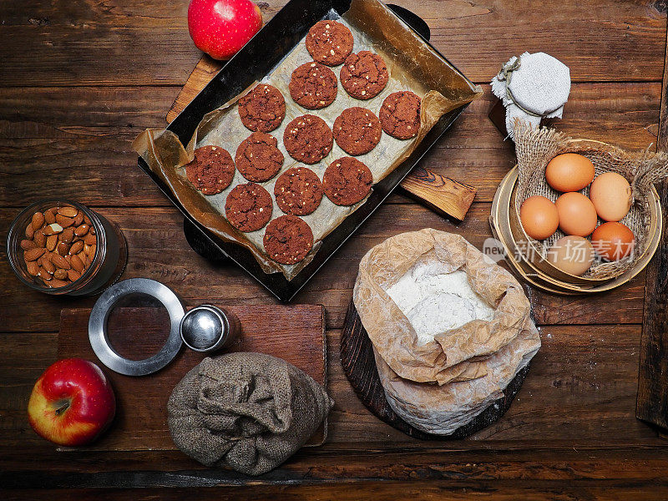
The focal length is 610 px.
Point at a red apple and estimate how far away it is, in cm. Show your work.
Pixel: (72, 402)
Edges: (42, 436), (101, 370)
Size in pixels = sqrt((101 - 42)^2 + (436 - 370)^2) = 89 px
Physical size ≈ 8.7 cm
Distance = focal length * physical size / size in pixels = 610 * 8.7 / 89 = 59.6 cm
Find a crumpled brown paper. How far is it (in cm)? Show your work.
Pixel: (452, 353)
Edges: (403, 233), (475, 415)
Size in pixels = sqrt((475 - 403)^2 + (415 - 233)^2) = 196 px
Physical size ≈ 18.4 cm
Distance = focal length * physical size / size in pixels = 610 * 18.4 / 196 = 57.3 cm
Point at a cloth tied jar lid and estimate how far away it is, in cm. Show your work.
Pixel: (532, 88)
Edges: (503, 104), (568, 68)
Size in pixels = sqrt((568 - 503)^2 + (104 - 68)^2) = 74 px
Physical size ≈ 7.5 cm
Distance = focal length * physical size / size in pixels = 610 * 7.5 / 74 = 61.8 cm
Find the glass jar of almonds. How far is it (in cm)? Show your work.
Pixel: (65, 249)
Edges: (7, 235), (125, 262)
Size in pixels = sqrt((125 - 7)^2 + (262 - 235)^2) = 121 px
Physical size ≈ 12.6 cm
Distance = focal length * physical size / size in pixels = 610 * 12.6 / 121 = 63.5 cm
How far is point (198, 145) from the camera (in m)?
0.67
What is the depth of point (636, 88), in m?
0.71
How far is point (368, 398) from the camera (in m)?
0.65
